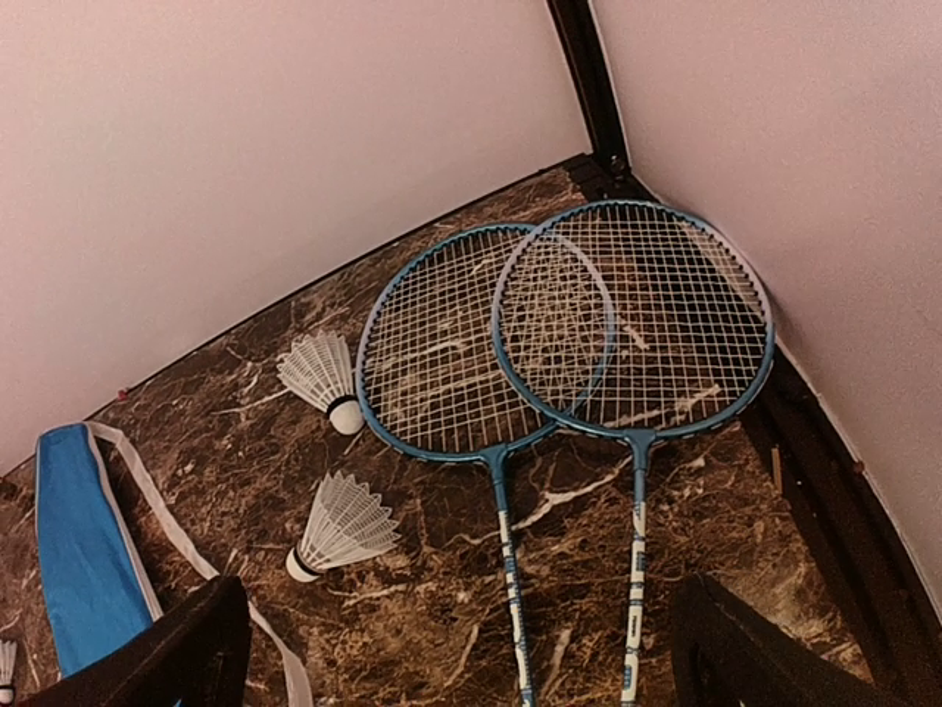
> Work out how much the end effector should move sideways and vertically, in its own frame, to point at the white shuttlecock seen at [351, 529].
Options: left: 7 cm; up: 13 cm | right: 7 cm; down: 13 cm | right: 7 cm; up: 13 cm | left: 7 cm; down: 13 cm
left: 7 cm; down: 13 cm
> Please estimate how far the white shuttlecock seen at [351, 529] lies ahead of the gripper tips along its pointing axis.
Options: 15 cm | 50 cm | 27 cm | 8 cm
15 cm
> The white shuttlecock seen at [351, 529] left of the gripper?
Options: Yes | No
Yes
